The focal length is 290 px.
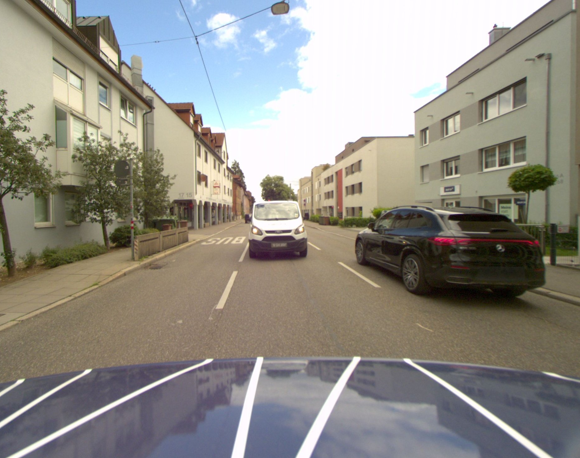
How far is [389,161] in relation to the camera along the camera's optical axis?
31.3 metres

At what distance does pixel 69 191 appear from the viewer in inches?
411

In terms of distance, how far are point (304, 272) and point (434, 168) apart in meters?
17.6

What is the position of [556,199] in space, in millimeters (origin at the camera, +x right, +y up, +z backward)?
(10898, 1270, -13091)

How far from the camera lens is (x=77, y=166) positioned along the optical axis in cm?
1012

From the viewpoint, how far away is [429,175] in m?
22.4

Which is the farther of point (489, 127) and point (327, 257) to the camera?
point (489, 127)

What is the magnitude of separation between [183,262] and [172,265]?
57 centimetres

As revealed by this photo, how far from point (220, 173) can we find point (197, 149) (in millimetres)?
13520

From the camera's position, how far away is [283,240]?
31.4ft

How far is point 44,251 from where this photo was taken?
365 inches

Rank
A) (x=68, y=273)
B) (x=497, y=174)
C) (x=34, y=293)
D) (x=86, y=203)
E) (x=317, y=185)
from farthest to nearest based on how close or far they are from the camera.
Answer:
(x=317, y=185) → (x=497, y=174) → (x=86, y=203) → (x=68, y=273) → (x=34, y=293)

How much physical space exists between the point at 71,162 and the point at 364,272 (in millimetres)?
10899

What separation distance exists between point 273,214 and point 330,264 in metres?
3.27

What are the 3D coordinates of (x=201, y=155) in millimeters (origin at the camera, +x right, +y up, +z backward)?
(-9261, 7540, -28306)

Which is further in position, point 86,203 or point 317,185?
point 317,185

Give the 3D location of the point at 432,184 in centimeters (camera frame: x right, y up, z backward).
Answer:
(1007, 327, -2180)

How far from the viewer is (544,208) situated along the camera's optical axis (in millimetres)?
13658

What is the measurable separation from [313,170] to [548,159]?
5818 centimetres

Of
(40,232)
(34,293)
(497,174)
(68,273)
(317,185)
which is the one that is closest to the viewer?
(34,293)

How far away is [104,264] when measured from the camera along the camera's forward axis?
8.65 metres

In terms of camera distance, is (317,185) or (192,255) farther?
(317,185)

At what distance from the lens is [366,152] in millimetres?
34376
